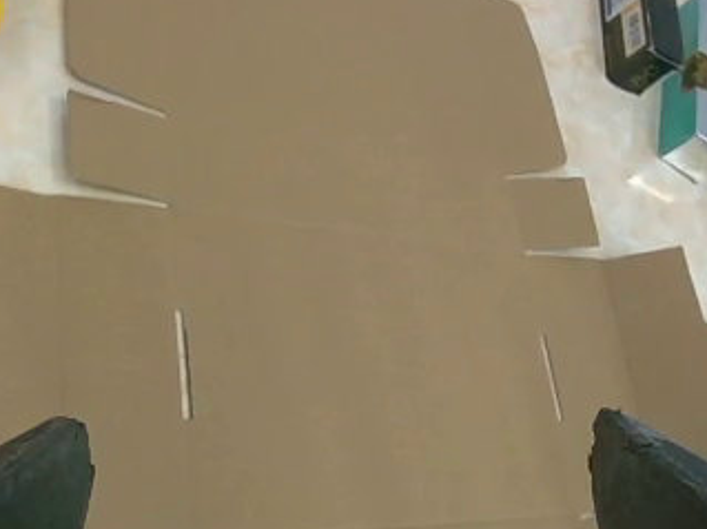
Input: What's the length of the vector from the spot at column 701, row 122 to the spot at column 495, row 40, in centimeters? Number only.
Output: 18.8
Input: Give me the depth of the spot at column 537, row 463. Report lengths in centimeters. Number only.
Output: 53.5
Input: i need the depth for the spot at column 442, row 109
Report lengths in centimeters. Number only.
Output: 62.7
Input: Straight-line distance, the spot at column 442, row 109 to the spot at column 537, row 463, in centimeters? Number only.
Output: 25.7
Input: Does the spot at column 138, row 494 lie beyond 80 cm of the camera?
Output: No
